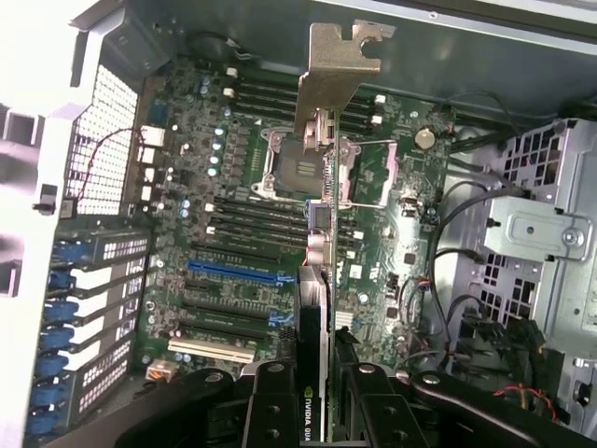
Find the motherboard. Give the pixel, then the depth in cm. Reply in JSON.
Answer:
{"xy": [232, 188], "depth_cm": 37.4}

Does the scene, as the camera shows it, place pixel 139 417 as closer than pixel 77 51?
Yes

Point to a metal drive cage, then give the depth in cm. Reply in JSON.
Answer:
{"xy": [532, 232], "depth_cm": 29.9}

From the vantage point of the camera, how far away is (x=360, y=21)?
9.72 inches

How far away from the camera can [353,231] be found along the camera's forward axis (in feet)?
1.220

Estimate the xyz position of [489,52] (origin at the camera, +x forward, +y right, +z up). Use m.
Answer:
(0.254, 0.134, 0.123)

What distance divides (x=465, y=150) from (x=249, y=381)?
1.194 ft

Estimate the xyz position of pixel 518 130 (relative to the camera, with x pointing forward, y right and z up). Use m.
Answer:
(0.368, 0.223, 0.099)

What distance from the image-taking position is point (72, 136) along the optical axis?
225 mm

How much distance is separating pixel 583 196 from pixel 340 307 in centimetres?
23.4

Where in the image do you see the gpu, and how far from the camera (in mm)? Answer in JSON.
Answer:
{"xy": [331, 84], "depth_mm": 119}

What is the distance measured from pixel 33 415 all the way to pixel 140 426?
248mm

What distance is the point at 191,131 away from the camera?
0.372 metres

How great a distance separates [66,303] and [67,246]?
41 millimetres

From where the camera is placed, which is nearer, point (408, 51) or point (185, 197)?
point (408, 51)

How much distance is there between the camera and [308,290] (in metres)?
0.140

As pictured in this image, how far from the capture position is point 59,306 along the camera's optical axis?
25.3cm

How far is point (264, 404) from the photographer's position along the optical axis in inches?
3.32

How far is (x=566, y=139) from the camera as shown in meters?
0.303

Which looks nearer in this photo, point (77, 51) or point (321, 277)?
point (321, 277)
